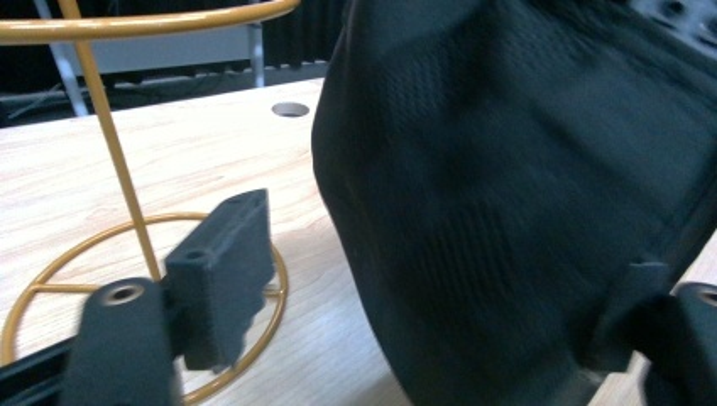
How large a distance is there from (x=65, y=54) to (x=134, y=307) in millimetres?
1685

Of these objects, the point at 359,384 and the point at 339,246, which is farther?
the point at 339,246

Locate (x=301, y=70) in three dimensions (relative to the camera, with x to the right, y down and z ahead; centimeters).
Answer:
(-37.3, -87.4, 240.4)

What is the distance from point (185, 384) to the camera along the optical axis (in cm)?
19.4

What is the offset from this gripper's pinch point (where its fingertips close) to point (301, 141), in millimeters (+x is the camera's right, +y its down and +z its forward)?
(-75, -79, 311)

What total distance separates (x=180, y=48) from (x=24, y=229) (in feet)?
5.07

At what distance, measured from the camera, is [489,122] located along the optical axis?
0.272 ft

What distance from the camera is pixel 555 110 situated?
0.08 m

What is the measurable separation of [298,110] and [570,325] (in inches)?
18.26

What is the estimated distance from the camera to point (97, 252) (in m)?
0.26

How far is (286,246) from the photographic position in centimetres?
28.7

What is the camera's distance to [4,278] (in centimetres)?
23.7

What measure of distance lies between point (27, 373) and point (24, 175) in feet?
1.18

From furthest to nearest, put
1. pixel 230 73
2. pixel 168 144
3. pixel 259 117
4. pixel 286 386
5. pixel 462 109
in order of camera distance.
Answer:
pixel 230 73 > pixel 259 117 > pixel 168 144 > pixel 286 386 > pixel 462 109

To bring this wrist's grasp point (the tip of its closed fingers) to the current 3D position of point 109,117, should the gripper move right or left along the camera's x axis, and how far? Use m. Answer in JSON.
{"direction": "left", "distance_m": 0.120}

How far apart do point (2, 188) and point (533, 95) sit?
1.329 ft

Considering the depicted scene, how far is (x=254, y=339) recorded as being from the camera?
0.721ft

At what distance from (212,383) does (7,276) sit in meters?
0.16

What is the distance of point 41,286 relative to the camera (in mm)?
229

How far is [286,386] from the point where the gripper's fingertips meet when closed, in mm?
137

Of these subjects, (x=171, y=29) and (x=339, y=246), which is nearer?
(x=171, y=29)

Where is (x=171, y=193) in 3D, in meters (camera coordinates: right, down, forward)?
(-0.165, -0.009, 0.323)

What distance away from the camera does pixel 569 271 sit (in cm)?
6.6

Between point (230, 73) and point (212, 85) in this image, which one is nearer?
point (212, 85)

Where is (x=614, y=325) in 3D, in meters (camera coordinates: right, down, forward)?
(0.048, 0.023, 0.068)

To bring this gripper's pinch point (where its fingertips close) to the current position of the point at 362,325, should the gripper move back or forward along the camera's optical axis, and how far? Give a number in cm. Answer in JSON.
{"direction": "forward", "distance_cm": 12.4}

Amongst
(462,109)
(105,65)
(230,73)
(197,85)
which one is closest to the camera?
(462,109)
